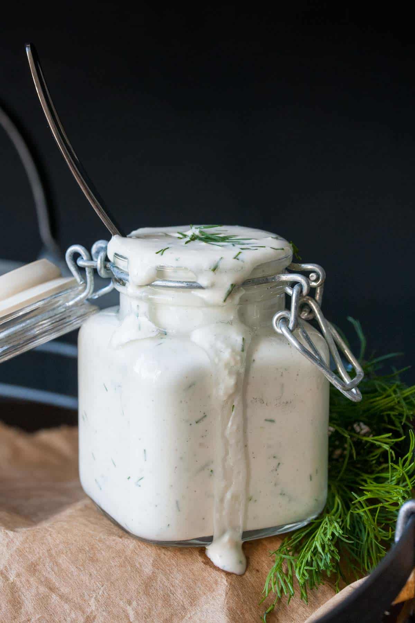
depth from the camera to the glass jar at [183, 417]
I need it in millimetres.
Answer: 260
